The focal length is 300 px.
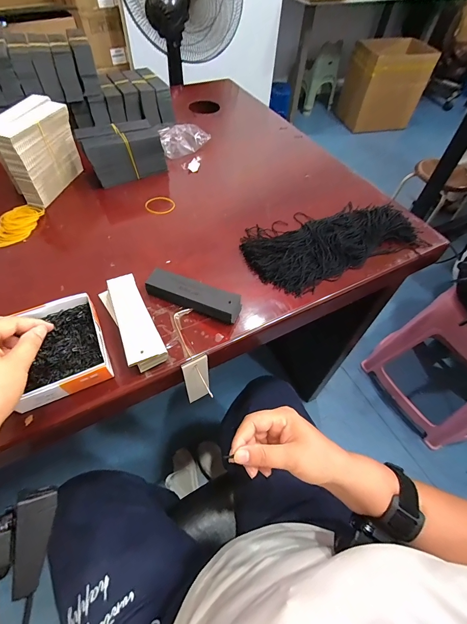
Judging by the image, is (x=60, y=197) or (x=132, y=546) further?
(x=60, y=197)

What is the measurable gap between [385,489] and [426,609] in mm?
108

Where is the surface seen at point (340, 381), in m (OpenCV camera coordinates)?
(0.393, 0.253, 1.109)

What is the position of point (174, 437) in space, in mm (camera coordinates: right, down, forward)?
(-192, 410, 988)

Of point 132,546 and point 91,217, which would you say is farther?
point 91,217

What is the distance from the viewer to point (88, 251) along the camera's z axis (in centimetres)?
46.2

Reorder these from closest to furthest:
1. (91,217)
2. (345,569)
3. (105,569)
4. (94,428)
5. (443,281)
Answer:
(345,569) → (105,569) → (91,217) → (94,428) → (443,281)

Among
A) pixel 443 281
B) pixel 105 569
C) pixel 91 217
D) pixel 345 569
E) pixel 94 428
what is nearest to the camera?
pixel 345 569

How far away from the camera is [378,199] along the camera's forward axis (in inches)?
21.76

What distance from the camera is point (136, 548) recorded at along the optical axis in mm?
425

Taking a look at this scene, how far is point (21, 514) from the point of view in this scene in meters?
0.24

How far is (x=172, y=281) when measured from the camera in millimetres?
400

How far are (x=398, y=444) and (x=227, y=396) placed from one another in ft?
1.94

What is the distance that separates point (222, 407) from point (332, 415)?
0.39 m

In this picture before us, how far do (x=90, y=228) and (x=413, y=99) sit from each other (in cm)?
259.7

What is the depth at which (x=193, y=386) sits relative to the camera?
995 millimetres

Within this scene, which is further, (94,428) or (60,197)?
(94,428)

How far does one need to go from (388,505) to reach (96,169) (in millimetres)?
621

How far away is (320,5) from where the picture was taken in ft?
5.65

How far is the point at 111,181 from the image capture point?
1.774ft

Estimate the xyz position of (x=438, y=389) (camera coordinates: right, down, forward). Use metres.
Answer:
(0.724, 0.273, 1.070)

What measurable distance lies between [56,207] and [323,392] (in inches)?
37.59

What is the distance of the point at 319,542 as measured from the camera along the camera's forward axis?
14.42 inches
